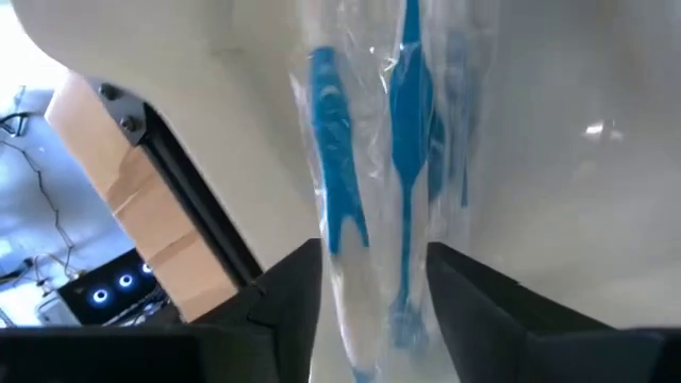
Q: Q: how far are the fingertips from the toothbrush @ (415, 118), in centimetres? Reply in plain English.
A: About 4.4 cm.
